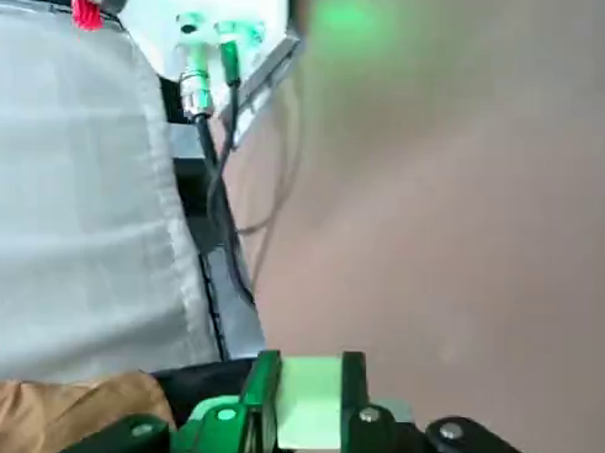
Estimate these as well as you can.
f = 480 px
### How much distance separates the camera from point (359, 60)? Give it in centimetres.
Roughly 31.4 centimetres.

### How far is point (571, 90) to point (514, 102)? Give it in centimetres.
Roughly 2.8 centimetres.

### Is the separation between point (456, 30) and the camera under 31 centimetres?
Yes.

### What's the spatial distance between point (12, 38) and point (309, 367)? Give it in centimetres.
Roughly 114.2 centimetres.

